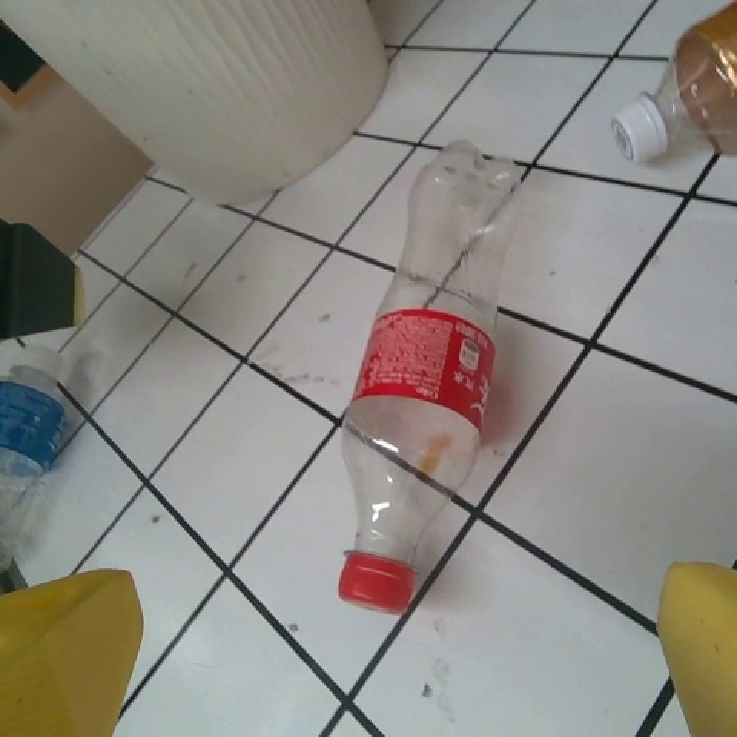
Operator: Before I pick it up, is the red-labelled bottle wider than 30 mm? Answer in JSON.
Robot: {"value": true}
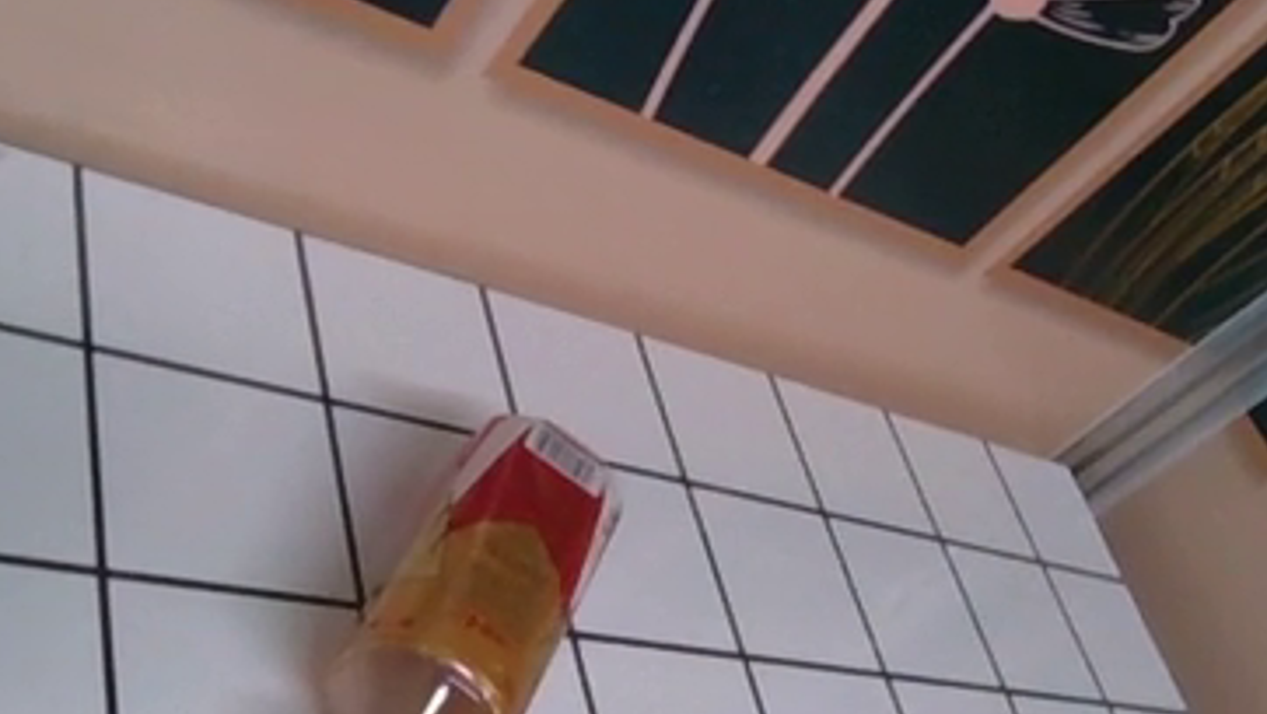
Operator: Before I pick it up, is the red label wider than 100 mm? Answer in JSON.
Robot: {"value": false}
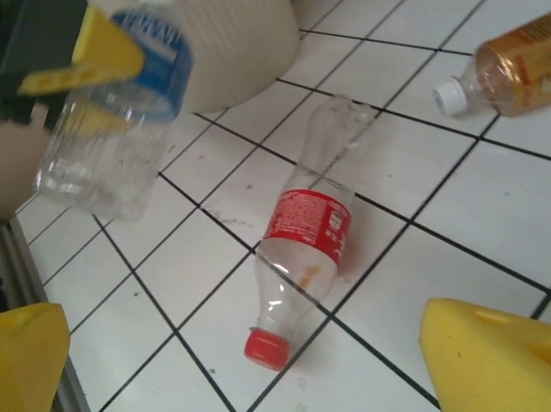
Operator: Before I pick it up, is the red cap wider than 10 mm? Answer in JSON.
Robot: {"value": true}
